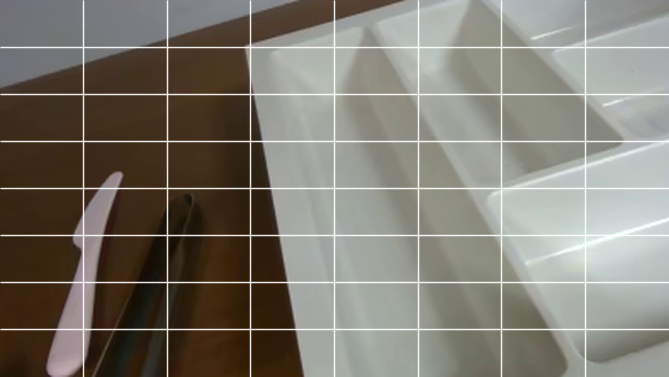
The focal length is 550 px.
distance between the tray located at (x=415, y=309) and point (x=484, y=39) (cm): 22
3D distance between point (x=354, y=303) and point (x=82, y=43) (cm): 44
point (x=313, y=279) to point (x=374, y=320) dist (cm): 6
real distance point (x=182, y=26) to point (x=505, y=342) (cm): 47
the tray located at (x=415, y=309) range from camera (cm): 27
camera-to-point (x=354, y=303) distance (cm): 28
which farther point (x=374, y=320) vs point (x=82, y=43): point (x=82, y=43)
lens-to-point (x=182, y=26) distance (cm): 58
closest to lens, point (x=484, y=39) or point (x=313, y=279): point (x=313, y=279)
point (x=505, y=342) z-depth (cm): 23
